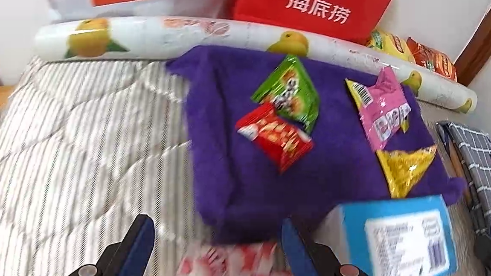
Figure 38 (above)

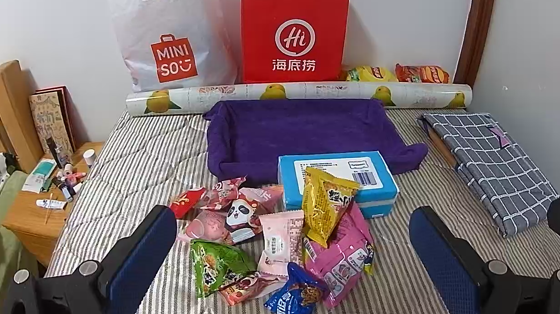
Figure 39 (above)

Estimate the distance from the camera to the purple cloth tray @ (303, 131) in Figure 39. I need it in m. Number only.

0.549

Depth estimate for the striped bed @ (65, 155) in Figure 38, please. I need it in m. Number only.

0.229

